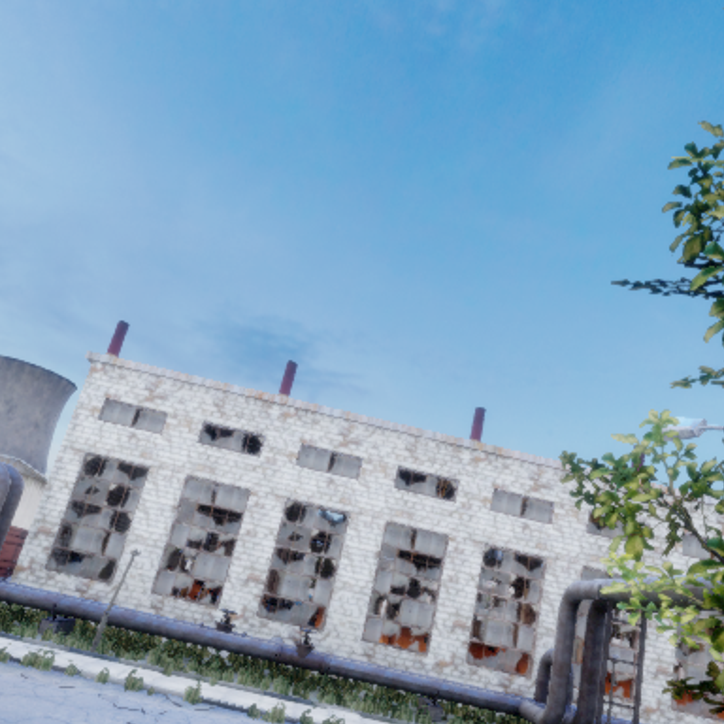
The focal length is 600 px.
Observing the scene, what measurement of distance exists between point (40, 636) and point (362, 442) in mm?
14428

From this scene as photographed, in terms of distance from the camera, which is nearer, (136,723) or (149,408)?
(136,723)

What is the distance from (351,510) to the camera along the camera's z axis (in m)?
26.1

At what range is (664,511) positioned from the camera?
2705 centimetres

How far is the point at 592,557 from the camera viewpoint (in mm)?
26046

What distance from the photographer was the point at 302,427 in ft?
90.0

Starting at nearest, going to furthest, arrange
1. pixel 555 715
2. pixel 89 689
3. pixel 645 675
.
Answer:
pixel 89 689 → pixel 555 715 → pixel 645 675

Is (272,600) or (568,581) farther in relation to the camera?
(272,600)

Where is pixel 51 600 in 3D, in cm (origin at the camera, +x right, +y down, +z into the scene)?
(-1057, 828, 1999)

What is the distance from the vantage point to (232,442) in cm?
3777

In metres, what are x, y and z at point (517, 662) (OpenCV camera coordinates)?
(7.38, 14.38, 26.96)

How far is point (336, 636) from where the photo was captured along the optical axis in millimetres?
24121

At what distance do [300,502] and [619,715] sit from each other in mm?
16242

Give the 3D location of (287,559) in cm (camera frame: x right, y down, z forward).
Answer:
(-536, 1456, 4242)

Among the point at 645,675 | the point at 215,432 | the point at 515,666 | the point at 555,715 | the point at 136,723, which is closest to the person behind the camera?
the point at 136,723

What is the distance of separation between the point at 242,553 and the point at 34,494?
145 feet

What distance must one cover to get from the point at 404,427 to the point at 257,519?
7.76 meters

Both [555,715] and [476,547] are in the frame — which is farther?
[476,547]

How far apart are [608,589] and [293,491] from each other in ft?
73.7

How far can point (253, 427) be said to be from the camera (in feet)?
89.5

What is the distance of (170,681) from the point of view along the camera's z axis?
54.0 feet

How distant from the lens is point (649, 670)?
24.4m

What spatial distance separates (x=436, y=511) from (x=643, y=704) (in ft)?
38.9
